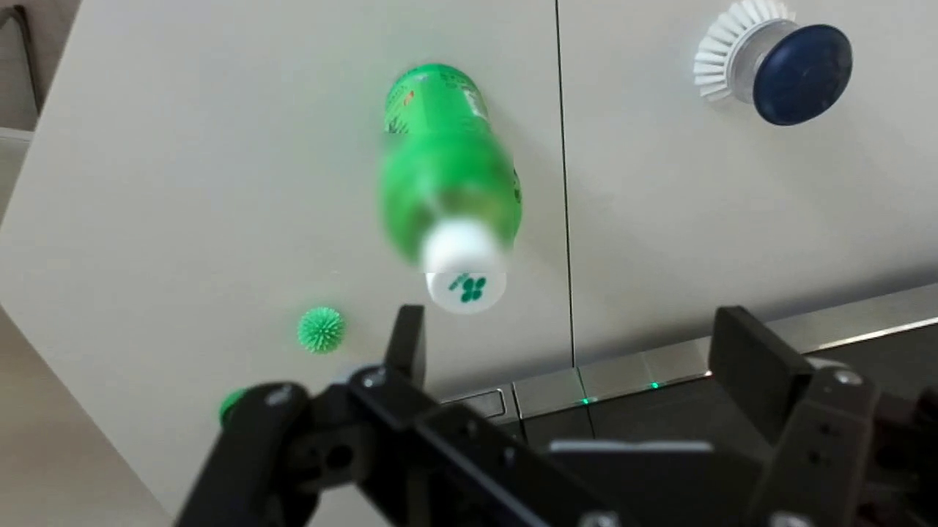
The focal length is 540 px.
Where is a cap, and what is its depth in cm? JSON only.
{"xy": [460, 251], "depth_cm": 19.2}
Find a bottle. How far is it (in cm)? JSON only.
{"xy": [451, 189], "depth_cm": 21.4}
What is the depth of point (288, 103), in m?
0.359
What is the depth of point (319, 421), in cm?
11.0
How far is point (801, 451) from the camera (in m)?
0.085
